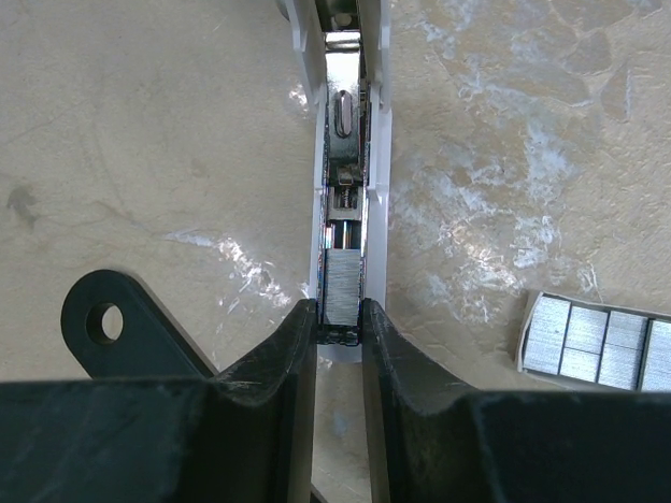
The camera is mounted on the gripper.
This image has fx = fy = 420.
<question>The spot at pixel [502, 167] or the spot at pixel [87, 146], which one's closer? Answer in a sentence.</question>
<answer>The nearer to the camera, of the spot at pixel [87, 146] and the spot at pixel [502, 167], is the spot at pixel [502, 167].</answer>
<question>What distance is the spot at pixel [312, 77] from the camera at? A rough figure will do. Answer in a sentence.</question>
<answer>The distance between the lens and the spot at pixel [312, 77] is 0.14 m.</answer>
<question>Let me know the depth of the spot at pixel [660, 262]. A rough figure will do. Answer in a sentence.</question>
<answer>The spot at pixel [660, 262] lies at roughly 0.15 m from the camera.</answer>
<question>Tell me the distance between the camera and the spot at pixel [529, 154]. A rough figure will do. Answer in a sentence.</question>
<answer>Along the camera's viewing axis, the spot at pixel [529, 154] is 0.16 m out.</answer>
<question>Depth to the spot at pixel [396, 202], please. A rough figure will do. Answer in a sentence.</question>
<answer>The spot at pixel [396, 202] lies at roughly 0.17 m from the camera.</answer>
